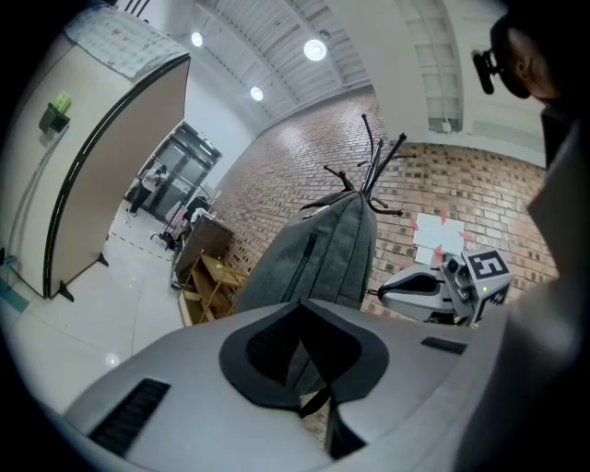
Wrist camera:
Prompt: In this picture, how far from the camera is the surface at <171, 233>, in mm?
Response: 2370 mm from the camera.

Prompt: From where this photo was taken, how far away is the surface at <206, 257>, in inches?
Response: Close to 51.3 in.

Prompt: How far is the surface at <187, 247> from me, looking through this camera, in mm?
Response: Depth: 1330 mm.

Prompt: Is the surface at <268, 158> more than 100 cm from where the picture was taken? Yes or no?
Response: yes

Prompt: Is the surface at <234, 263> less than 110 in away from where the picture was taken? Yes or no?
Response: yes

